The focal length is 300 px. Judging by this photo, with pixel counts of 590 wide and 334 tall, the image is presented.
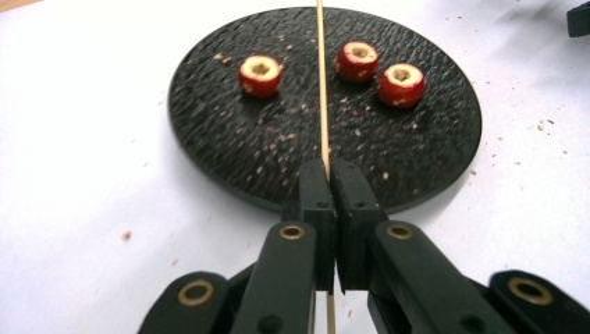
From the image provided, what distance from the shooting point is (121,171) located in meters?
0.186

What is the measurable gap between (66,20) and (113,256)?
0.845 ft

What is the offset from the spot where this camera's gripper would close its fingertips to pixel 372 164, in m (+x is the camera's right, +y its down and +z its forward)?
(0.036, -0.008, 0.068)

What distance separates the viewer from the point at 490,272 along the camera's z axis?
156 mm

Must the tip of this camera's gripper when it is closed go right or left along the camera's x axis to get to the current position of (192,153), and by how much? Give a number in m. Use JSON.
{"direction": "left", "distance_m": 0.067}

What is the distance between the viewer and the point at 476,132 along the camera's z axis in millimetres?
185

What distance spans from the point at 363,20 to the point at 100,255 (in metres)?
0.260

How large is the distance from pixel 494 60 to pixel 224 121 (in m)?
0.248

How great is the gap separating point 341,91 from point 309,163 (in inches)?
5.11

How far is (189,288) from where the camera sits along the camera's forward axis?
0.059 metres

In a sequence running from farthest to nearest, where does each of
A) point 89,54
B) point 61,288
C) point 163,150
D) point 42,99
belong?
point 89,54, point 42,99, point 163,150, point 61,288

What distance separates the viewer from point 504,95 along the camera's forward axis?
0.793ft

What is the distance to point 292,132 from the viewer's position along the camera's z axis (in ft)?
0.646

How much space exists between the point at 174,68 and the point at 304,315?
24.6 cm

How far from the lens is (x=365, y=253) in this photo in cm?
7.7

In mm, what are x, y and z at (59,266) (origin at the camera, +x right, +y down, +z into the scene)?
(-119, 51, 151)

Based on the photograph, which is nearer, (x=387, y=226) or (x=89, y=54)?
(x=387, y=226)

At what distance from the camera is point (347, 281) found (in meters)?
0.079

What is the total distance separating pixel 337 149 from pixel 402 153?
0.040 metres

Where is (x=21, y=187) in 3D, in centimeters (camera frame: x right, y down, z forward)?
(-16.2, 1.2, 17.7)

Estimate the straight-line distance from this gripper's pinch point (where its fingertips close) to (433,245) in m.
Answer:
0.053

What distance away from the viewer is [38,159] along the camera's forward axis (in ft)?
0.621

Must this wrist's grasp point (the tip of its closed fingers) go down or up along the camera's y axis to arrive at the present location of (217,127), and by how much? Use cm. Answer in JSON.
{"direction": "up", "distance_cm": 3.1}

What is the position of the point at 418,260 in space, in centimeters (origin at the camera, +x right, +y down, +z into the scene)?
(2.5, 1.9, 6.0)

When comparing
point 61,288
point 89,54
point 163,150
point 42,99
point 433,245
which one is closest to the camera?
point 433,245

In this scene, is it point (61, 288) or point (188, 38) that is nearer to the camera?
point (61, 288)

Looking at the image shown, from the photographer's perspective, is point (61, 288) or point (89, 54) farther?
point (89, 54)
